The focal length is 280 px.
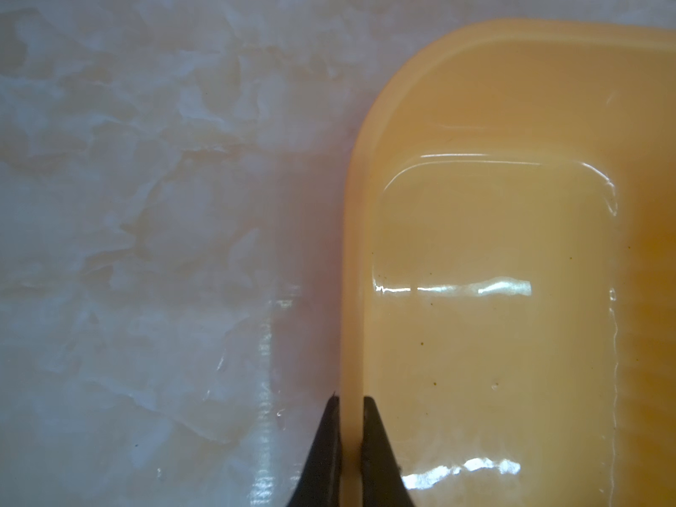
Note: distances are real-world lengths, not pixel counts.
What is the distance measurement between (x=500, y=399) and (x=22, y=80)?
0.268 m

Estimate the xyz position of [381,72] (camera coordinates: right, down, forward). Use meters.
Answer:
(0.022, -0.085, 0.140)

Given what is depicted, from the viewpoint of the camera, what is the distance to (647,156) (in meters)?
0.121

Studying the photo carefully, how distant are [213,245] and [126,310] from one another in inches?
1.89

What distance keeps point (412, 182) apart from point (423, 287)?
0.049 meters

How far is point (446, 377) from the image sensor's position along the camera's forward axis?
0.463 ft

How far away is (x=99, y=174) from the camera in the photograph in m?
0.136

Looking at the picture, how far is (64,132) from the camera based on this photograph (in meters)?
0.135

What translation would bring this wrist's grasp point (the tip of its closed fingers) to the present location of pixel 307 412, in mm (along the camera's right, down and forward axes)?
(-18, 24, 47)

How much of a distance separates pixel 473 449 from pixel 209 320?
0.146 metres

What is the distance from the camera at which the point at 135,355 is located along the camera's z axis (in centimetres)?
13.8

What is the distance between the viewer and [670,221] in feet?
0.409

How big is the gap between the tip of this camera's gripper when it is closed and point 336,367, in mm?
48

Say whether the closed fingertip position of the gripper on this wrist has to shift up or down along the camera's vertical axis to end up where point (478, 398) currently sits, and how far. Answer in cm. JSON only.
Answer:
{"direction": "down", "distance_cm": 2.0}

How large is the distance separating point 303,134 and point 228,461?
152mm

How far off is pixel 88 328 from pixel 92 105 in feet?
0.316

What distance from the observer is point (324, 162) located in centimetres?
14.0

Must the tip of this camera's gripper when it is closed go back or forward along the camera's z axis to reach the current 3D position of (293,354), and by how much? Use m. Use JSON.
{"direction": "forward", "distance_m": 0.046}

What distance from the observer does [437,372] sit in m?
0.141

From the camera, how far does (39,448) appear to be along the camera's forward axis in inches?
5.40

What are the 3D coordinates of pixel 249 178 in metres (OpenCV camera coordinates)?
(-0.043, -0.034, 0.139)

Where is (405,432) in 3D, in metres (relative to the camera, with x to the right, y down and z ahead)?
(0.034, 0.083, 0.141)
